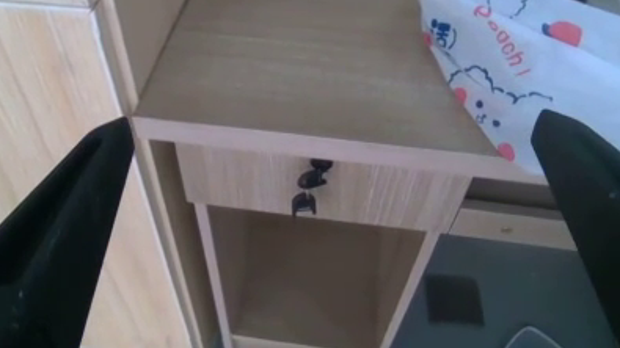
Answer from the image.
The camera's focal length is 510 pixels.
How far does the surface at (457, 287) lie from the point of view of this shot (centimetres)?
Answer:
107.2 cm
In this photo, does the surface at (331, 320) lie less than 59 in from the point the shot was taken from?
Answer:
Yes
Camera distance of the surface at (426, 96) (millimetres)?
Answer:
481 mm
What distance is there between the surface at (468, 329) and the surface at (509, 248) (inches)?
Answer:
8.5 in
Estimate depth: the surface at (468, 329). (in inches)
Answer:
40.4 in
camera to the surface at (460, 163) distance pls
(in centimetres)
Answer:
44.6 cm
